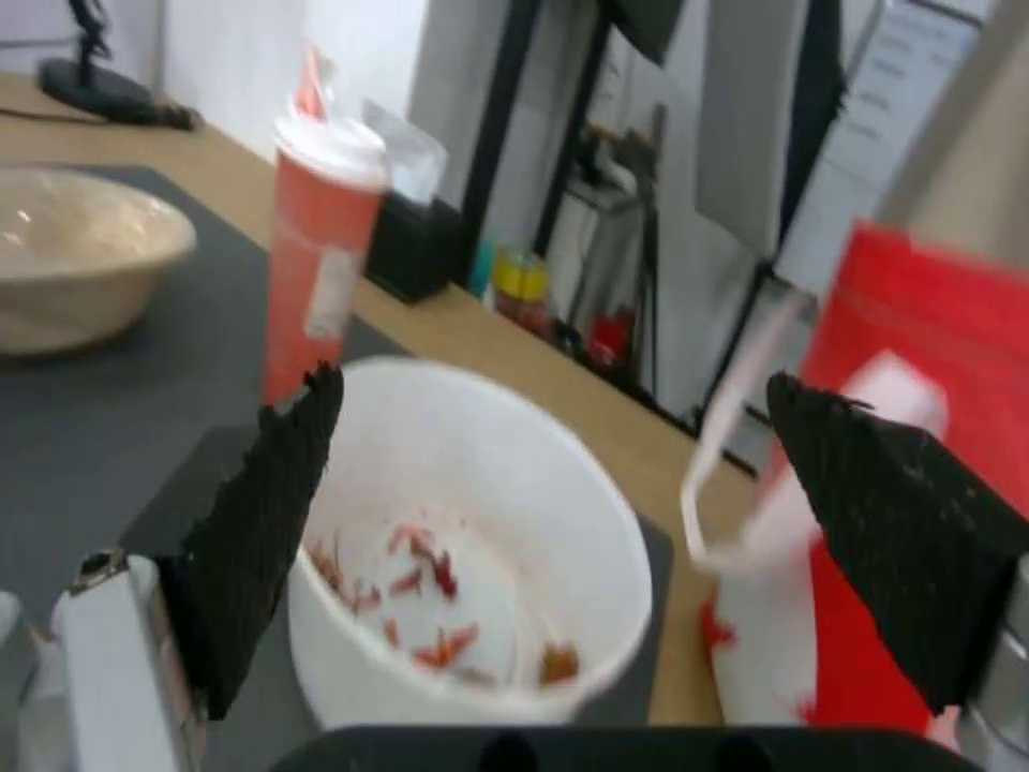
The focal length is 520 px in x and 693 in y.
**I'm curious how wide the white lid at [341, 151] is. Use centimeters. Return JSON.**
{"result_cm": 4.1}

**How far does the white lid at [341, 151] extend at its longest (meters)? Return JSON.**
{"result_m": 0.074}

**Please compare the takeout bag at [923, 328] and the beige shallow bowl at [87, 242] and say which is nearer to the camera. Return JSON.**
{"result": "takeout bag"}

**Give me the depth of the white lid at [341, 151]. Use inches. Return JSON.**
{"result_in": 14.2}

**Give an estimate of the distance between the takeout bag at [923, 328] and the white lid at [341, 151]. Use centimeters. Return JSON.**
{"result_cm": 33.8}

